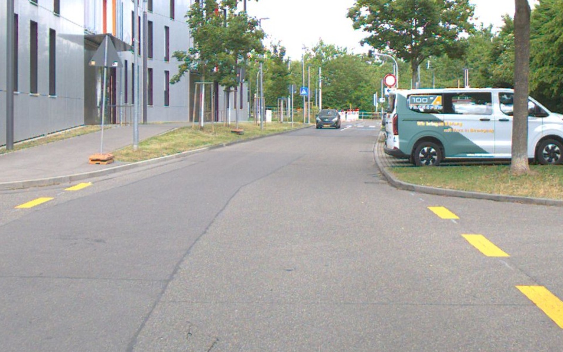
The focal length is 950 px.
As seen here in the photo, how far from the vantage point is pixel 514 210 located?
44.8 feet

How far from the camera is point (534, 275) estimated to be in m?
8.83

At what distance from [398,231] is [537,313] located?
14.4 feet

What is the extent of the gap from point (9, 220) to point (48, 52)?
20157mm

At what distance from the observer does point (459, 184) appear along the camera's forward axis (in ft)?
59.0

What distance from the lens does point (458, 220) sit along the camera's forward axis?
12.8 meters

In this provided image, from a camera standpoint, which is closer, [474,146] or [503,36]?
[474,146]

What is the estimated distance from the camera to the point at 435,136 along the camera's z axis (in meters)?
24.1

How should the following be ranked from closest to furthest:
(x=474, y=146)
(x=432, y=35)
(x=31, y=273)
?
(x=31, y=273)
(x=474, y=146)
(x=432, y=35)

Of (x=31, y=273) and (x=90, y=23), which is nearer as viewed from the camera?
(x=31, y=273)

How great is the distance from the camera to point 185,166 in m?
25.1

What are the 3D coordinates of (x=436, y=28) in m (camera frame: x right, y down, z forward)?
(7.05, -6.41, 43.15)

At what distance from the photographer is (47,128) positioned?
106ft

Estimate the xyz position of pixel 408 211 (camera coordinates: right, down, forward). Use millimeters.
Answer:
(1809, 485, 13695)

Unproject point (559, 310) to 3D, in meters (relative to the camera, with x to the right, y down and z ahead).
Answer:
(2.13, 0.98, 7.40)

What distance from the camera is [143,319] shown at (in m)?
7.26

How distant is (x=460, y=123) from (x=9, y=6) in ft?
43.4

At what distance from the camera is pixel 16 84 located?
2578 cm

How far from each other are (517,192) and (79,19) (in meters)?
25.2

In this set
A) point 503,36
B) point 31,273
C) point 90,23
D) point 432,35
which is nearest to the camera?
point 31,273

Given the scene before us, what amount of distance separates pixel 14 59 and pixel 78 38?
1199cm

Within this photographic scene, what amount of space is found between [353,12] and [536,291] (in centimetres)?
3701

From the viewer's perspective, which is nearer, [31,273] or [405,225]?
[31,273]
